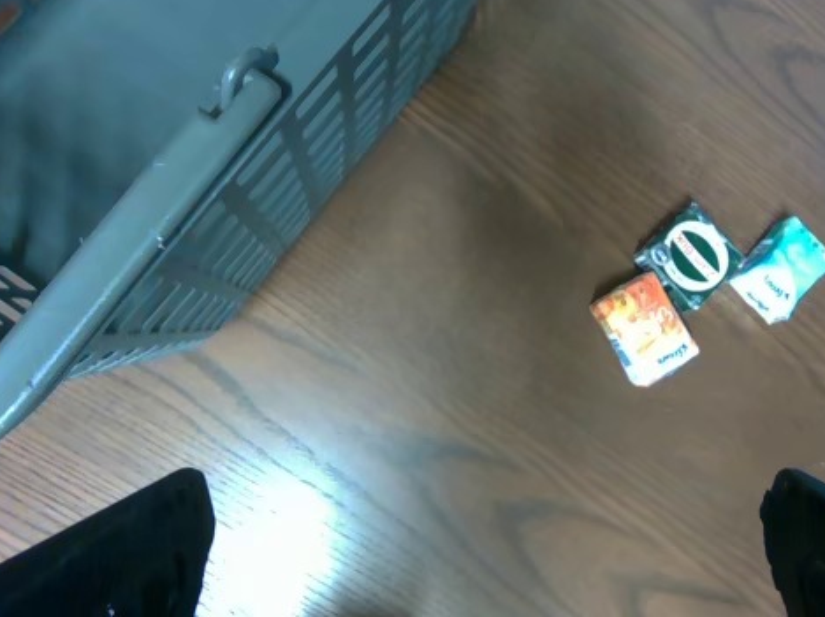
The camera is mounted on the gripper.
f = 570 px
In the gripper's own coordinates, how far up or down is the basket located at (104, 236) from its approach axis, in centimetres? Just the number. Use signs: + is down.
-1.5

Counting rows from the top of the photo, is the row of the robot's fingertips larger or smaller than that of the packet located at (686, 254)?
Larger

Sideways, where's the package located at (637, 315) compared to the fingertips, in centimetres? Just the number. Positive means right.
11.6

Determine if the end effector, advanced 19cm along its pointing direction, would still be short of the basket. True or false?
False

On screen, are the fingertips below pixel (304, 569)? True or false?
False

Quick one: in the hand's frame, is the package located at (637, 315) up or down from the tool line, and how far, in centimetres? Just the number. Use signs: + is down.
12.6

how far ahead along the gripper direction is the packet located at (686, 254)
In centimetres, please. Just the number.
35.0

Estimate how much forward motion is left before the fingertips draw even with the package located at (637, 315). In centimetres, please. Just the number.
31.0

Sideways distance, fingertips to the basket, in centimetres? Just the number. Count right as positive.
-11.4

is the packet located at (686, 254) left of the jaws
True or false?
False

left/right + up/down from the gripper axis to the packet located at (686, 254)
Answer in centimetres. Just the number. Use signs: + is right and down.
(16.0, 9.2)

